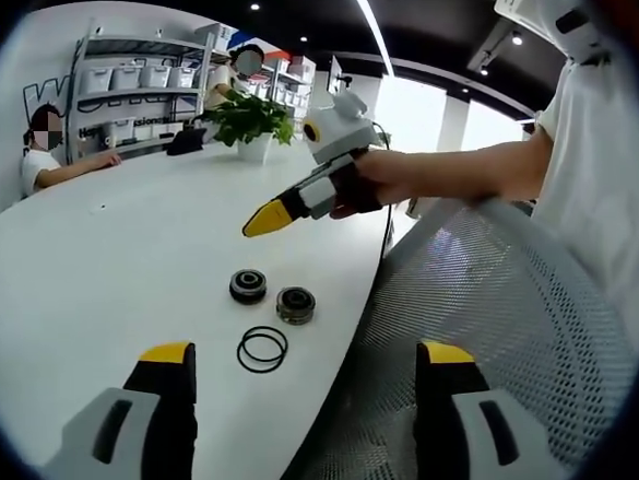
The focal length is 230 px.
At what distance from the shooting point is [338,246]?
0.397 metres

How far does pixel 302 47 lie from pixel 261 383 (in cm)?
578.2

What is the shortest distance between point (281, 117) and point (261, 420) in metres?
0.939

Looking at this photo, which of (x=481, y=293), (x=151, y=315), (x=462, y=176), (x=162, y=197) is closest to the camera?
(x=481, y=293)

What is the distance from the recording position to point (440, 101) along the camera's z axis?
14.071 ft

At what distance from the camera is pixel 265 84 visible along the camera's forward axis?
3.125 m

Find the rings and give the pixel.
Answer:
(262,348)

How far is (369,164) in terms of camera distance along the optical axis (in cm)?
24.0

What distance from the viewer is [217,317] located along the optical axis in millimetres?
219

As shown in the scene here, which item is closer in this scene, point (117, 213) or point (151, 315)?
point (151, 315)

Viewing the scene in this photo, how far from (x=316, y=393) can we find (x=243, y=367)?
0.068m

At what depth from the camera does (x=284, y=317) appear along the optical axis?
23.3 centimetres

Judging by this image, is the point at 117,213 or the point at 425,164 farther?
the point at 117,213

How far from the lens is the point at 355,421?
0.150 m

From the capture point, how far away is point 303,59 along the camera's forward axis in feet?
12.690

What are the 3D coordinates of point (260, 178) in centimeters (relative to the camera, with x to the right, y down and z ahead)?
(-18.4, -19.2, 69.0)

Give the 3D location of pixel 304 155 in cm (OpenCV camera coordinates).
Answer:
(-8.2, -45.9, 120.3)

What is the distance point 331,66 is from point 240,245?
2.058m
